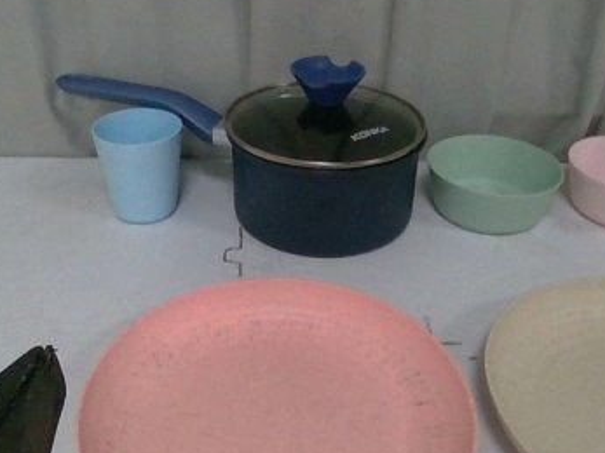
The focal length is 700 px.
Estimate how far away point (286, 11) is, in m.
0.615
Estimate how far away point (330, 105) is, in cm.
58.0
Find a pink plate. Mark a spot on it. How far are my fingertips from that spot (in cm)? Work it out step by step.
Where the fingertips would meet: pixel (327, 353), depth ≈ 10.2 cm
Pink plate: pixel (276, 434), depth ≈ 41.9 cm
Forward = object depth - fingertip depth = 41.9 - 10.2 = 31.7 cm
Right of the fingertips ≈ -0.3 cm
Down from the fingertips ≈ 11.6 cm
Distance = sqrt(forward^2 + right^2 + down^2) = sqrt(31.7^2 + (-0.3)^2 + 11.6^2) = 33.8 cm
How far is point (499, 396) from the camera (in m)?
0.416
